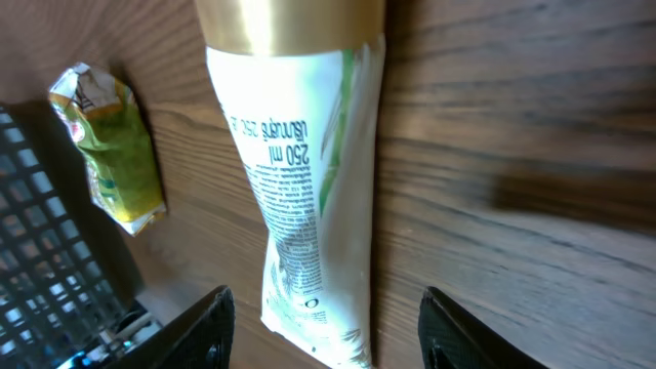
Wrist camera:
which way does the packet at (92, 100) need to move to get to the tube? left or right?
=> right
The gold cap at (251, 27): which way does the packet have to move to get there, right or left?
=> right
Is the packet farther from or closer to the camera than the tube? State which.
=> farther
Tell me: is the packet closer to or farther from the camera than the gold cap at (251, 27)?
=> farther
